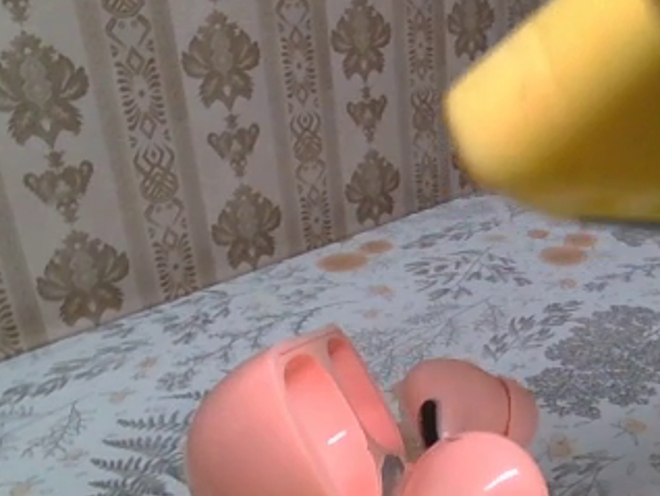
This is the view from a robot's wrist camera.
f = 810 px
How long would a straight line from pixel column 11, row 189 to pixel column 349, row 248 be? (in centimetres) Roughly 26 centimetres
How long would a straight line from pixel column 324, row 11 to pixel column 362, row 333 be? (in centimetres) Roughly 30 centimetres
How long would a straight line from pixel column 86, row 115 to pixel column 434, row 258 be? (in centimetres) Roughly 28 centimetres
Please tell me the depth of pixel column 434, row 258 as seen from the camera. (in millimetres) Roughly 669 millimetres
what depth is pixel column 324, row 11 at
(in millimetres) Roughly 713 millimetres
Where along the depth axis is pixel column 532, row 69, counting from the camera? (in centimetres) Roughly 12 centimetres
